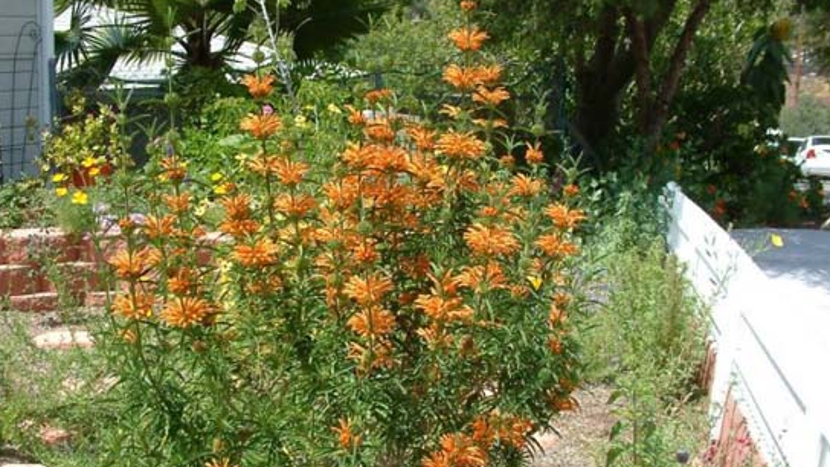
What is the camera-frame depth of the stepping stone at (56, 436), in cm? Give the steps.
Edges: (38, 433), (71, 438)
Real size parallel to the image plane ≈ 13.4 cm
Size in pixels = √((71 − 38)² + (438 − 433)²) = 33 px
Focal length ≈ 1110 px
Distance from the camera = focal length × real size / size in pixels = 1110 × 13.4 / 33 = 450.7 cm
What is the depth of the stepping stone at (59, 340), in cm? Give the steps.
Edges: (33, 339), (93, 338)
Real size parallel to the image plane ≈ 31.2 cm
Size in pixels = √((93 − 33)² + (339 − 338)²) = 60 px
Distance from the camera = focal length × real size / size in pixels = 1110 × 31.2 / 60 = 577.2 cm
